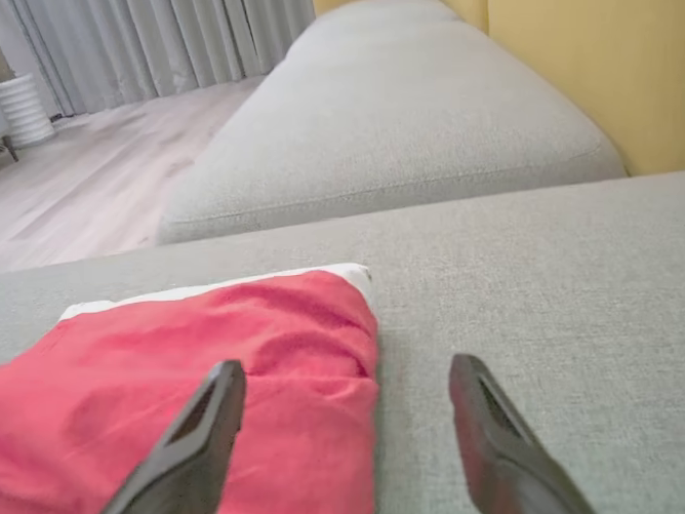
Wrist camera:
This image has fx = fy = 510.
Depth estimate for the surface at 353,290, please.
Answer: 22.0 centimetres.
Measure the straight-line distance from the surface at 115,147 to the surface at 315,496.
Answer: 283.3 centimetres.
What distance separates the surface at 608,193 from the camera?
Answer: 36.7 centimetres.
